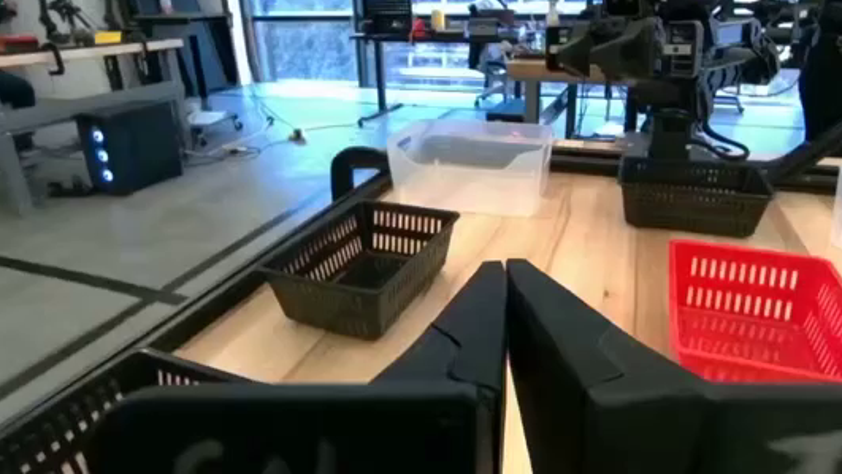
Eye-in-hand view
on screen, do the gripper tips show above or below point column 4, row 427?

above

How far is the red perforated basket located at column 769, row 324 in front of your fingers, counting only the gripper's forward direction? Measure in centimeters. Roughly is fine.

24

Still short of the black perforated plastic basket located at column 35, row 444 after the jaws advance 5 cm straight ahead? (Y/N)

Y

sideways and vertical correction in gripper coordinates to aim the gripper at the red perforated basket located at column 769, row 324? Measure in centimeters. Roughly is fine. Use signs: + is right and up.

(23, -18)

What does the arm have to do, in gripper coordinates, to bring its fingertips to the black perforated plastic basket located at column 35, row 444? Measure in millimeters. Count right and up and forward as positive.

(-236, -165, 113)

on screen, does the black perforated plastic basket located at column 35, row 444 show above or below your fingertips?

below

